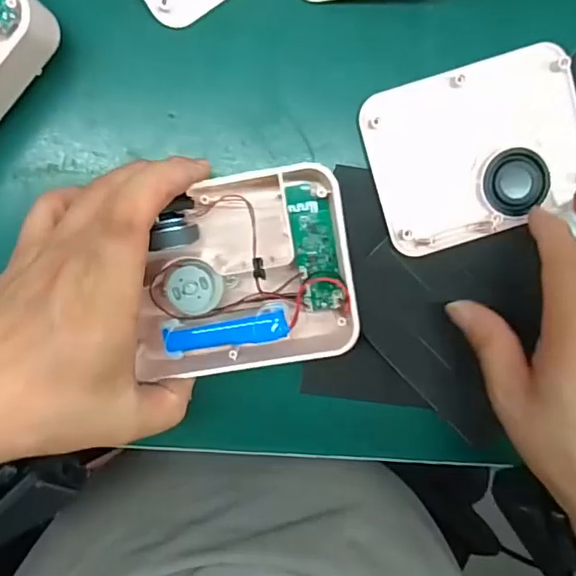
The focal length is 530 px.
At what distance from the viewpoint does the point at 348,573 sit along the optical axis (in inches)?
10.87

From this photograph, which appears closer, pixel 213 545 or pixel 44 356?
pixel 44 356

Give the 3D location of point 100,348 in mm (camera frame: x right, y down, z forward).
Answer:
(-78, 25, 215)

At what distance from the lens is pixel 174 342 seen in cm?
28.6

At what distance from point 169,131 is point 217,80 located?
0.04 m

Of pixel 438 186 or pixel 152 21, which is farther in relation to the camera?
pixel 438 186

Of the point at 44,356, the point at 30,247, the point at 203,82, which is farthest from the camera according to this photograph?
the point at 203,82

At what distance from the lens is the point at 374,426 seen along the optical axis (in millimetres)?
339

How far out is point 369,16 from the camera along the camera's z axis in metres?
0.31

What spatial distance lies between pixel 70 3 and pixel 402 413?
0.31 metres

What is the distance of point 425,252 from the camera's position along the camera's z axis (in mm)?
321

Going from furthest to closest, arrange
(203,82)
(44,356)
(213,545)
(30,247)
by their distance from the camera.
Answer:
(203,82), (213,545), (30,247), (44,356)

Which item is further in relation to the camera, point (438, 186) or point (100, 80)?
point (438, 186)

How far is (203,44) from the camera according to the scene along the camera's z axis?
0.976 ft

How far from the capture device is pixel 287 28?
303mm

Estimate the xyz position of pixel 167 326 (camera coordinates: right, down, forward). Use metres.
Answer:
(-0.066, 0.021, 0.284)

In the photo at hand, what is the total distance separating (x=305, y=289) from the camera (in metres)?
0.29

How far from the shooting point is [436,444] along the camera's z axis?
33.6cm

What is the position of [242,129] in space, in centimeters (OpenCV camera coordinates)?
(-2.7, -9.3, 30.8)

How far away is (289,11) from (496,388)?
0.24 m

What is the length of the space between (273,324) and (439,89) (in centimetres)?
16.7

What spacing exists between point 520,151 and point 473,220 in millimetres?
46

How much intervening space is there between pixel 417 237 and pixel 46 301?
21.0 centimetres
